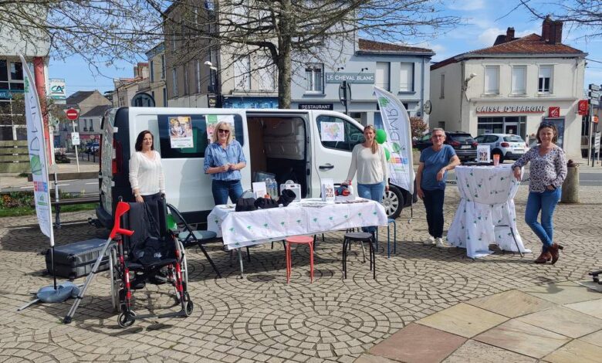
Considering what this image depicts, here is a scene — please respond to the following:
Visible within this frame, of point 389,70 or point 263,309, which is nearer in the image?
point 263,309

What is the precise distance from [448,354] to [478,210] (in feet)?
10.2

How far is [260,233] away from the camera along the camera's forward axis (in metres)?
5.30

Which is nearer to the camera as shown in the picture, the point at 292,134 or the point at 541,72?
the point at 292,134

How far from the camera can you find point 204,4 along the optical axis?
10.6 metres

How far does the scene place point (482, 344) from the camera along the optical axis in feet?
12.5

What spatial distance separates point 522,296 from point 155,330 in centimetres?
354

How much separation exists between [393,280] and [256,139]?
16.2ft

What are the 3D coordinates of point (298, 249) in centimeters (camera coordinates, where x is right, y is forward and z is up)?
(-4, 692, -97)

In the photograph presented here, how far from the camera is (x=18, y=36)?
10.0 metres

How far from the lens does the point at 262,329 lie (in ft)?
13.7

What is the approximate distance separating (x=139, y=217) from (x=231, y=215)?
0.94 metres

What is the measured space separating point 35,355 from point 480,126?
3266 centimetres

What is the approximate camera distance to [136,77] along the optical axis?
2050 inches

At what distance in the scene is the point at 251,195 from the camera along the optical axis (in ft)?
18.7

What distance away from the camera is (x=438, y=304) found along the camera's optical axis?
4.68 metres

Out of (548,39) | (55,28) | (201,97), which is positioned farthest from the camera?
(548,39)

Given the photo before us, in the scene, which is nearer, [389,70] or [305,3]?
[305,3]

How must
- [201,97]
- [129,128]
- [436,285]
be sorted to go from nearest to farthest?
1. [436,285]
2. [129,128]
3. [201,97]

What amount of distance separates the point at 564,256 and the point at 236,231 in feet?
14.1

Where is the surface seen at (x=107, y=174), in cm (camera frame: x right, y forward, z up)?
(-269, 675, 10)

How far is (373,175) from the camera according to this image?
6.59 m

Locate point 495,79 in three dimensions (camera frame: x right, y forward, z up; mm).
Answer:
(12895, 32281, 6793)
